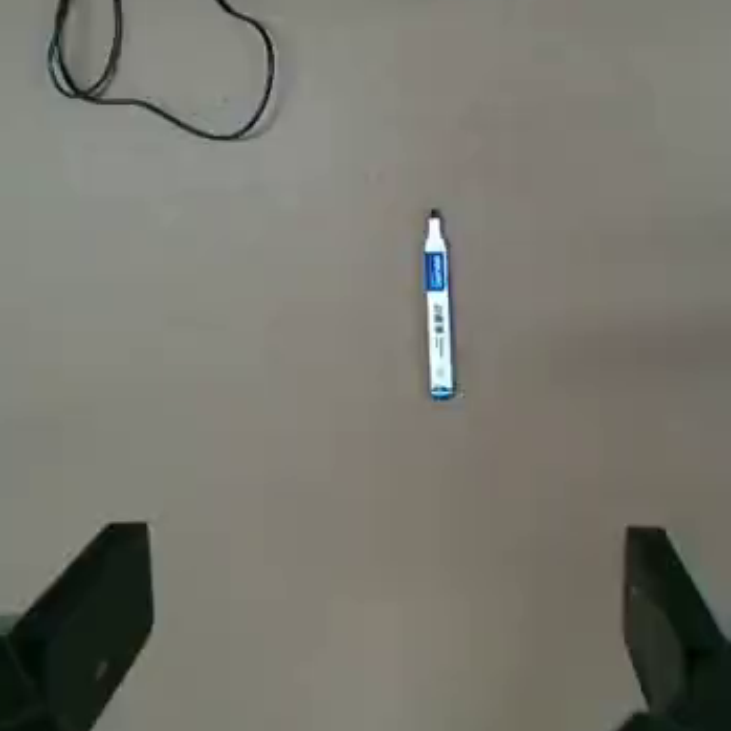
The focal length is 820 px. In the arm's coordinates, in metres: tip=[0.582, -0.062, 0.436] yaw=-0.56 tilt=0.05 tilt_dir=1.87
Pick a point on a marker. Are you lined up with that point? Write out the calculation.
Marker: pixel (434, 252)
Spot straight below the gripper: (455, 288)
Error right in the picture ≈ -0.015 m
Error up in the picture ≈ 0.026 m
Picture right, in the arm's axes = (cos(yaw), sin(yaw)) = (cos(-0.56), sin(-0.56)) = (0.847, -0.531)
Picture up, in the arm's axes = (-sin(yaw), cos(yaw)) = (0.531, 0.847)
Move = error right × picture right + error up × picture up = -0.015 × (0.847, -0.531) + 0.026 × (0.531, 0.847) = (0.001, 0.030) m
Target = tip + move = (0.582, -0.062) + (0.001, 0.030) = (0.583, -0.032) m
Distance to move = √(0.001² + 0.030²) = 0.030 m
Lined up (within 0.02 m)? 0.030 ≥ 0.02, so no
